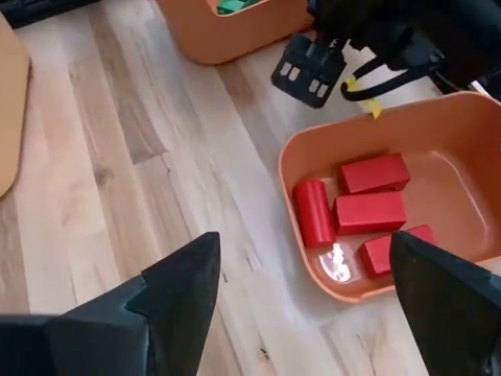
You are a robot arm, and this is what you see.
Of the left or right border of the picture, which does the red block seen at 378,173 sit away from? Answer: left
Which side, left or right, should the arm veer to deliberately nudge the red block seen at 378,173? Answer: right
